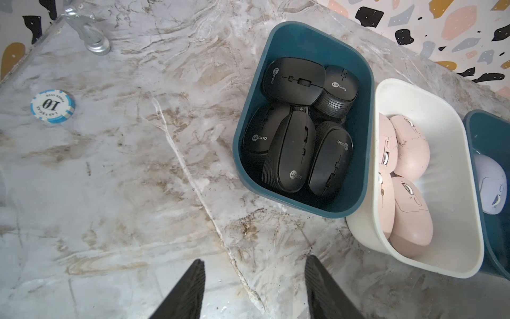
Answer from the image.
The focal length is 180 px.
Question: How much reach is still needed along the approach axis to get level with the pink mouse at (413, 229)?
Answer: around 4.7 in

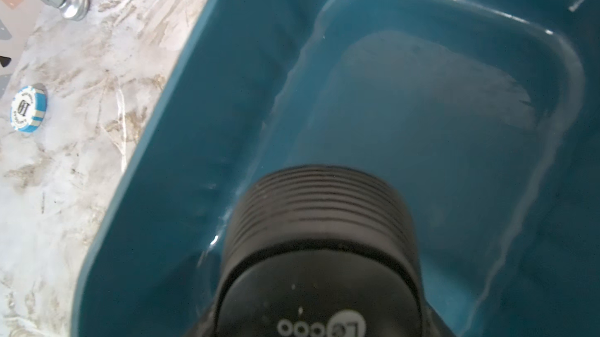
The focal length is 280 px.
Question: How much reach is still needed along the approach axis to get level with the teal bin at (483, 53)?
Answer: around 3.0 in

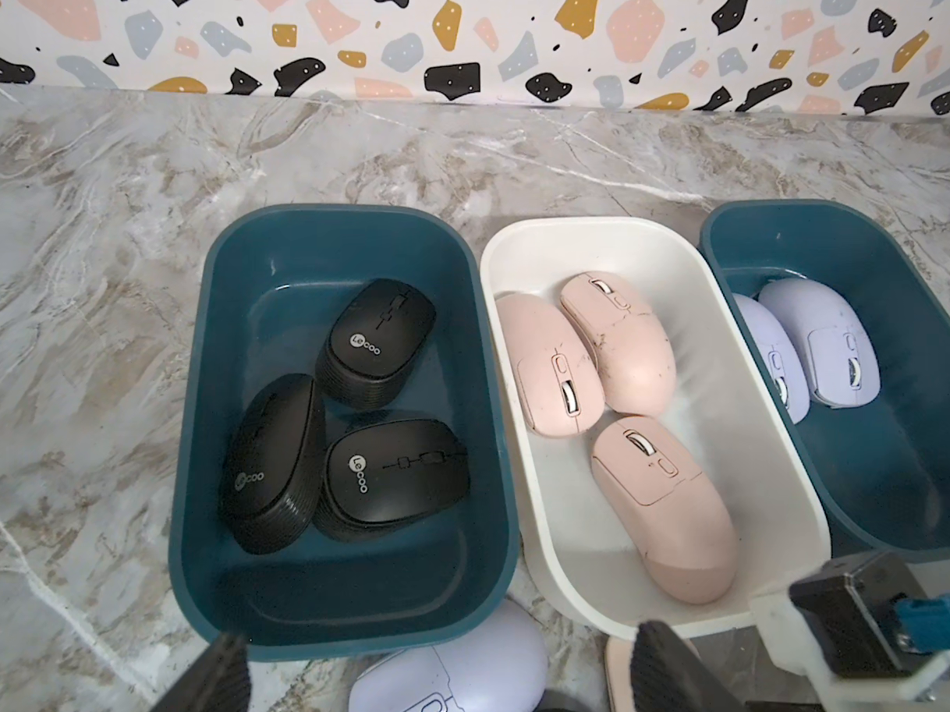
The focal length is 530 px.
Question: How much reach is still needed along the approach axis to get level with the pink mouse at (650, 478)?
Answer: around 7.3 in

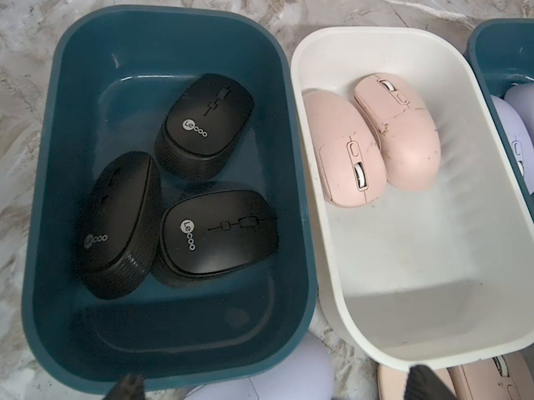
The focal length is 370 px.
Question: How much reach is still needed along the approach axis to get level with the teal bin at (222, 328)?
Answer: around 5.0 in

